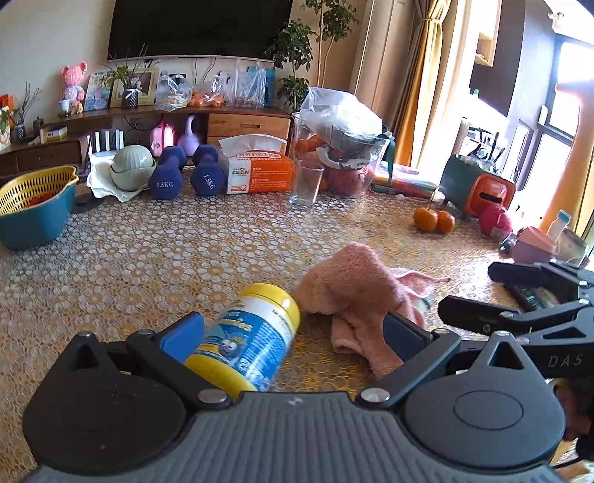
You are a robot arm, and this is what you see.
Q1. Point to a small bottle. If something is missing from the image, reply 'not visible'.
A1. (249,334)

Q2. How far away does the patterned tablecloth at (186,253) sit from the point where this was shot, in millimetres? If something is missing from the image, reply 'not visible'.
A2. 348 millimeters

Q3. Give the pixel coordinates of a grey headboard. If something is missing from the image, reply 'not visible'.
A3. not visible

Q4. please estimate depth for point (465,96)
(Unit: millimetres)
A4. 1393 millimeters

